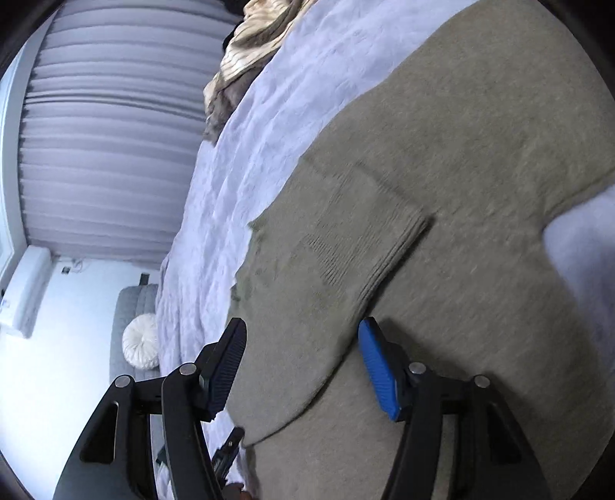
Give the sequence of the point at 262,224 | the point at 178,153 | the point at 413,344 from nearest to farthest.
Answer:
the point at 413,344 → the point at 262,224 → the point at 178,153

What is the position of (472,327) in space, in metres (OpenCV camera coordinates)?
(0.068, 0.026, 0.074)

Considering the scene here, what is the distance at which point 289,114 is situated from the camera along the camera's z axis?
0.223 metres

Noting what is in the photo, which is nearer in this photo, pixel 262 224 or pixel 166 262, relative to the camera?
pixel 262 224

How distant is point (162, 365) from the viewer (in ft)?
3.223

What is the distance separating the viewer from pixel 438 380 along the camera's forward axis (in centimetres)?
6.4

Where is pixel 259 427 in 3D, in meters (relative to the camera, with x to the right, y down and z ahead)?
(-0.049, 0.192, 0.224)

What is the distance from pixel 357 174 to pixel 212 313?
0.399 meters

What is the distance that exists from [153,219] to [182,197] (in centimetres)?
33.5

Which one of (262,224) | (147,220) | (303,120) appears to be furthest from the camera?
(147,220)

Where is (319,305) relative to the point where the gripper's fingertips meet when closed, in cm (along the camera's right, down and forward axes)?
(1.1, -0.8, 3.0)

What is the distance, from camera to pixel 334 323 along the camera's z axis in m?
0.142

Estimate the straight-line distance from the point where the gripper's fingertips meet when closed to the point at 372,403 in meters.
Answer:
0.059

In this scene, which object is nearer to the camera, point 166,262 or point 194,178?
point 194,178

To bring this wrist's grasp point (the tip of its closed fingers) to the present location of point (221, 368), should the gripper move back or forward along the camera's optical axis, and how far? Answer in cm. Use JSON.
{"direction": "back", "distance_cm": 4.9}

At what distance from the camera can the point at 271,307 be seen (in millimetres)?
221

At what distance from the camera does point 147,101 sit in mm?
1044

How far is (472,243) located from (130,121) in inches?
73.32

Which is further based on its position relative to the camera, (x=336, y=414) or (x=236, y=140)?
(x=236, y=140)

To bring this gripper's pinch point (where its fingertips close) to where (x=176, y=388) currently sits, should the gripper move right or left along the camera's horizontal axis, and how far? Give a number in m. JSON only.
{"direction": "left", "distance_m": 0.042}

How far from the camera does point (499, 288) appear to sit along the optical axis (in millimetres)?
65

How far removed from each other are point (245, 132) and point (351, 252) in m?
0.309

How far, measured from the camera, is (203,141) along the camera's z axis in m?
1.063

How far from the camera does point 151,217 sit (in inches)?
65.18

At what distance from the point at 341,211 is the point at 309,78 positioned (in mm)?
172

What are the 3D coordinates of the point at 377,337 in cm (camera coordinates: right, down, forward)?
(3.3, 3.2, 9.4)

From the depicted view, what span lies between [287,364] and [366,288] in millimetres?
107
